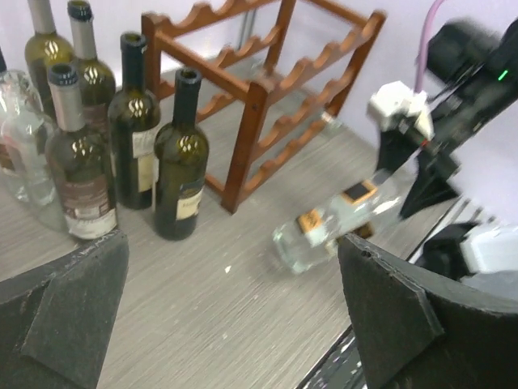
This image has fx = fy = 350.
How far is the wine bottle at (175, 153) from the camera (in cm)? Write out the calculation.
Physical span ≈ 6.9 cm
Opposite edges: (154, 153), (208, 153)
Span in pixels = 208 - 154 = 54 px
Depth = focal length × physical span / span in pixels = 350 × 6.9 / 54 = 44.7 cm
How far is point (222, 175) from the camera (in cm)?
69.4
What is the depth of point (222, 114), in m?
0.811
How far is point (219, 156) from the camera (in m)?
0.723
